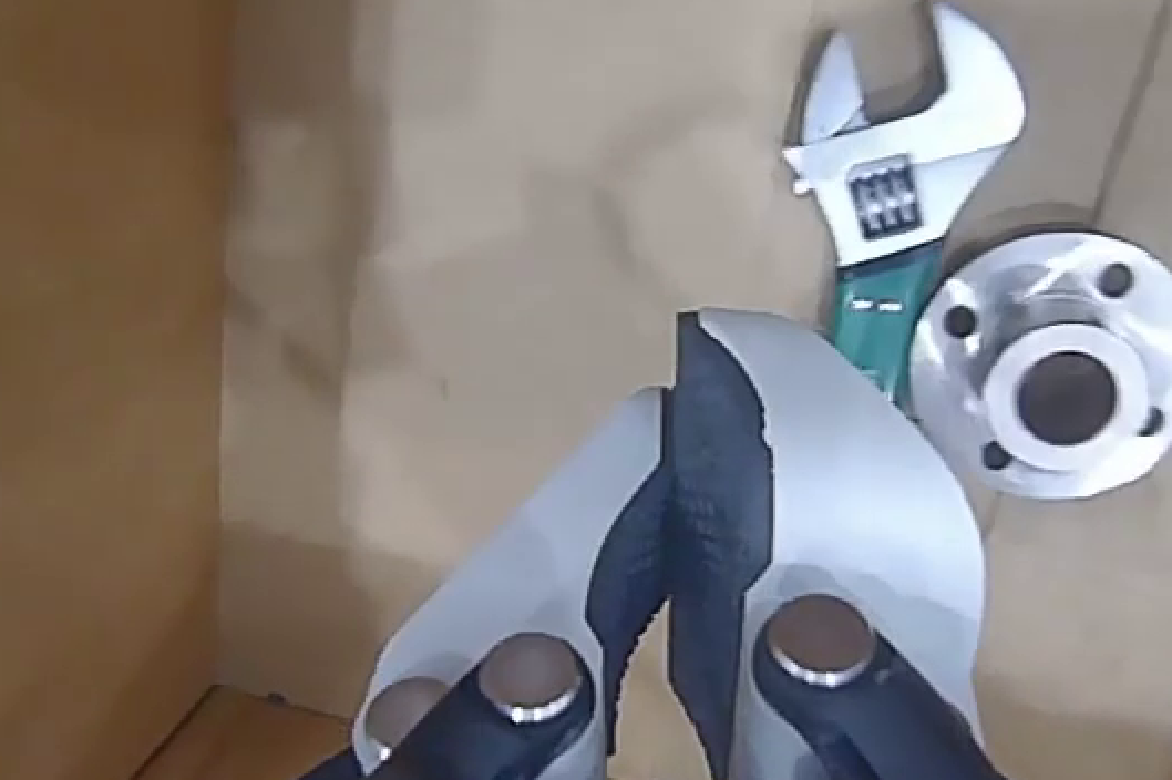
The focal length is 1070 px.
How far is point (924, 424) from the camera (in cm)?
21.7
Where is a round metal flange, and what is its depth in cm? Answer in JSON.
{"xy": [1057, 360], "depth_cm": 20.1}
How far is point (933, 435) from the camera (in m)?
0.22
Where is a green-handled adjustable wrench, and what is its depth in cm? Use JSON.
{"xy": [891, 189], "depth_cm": 20.0}
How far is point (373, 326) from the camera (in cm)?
23.2
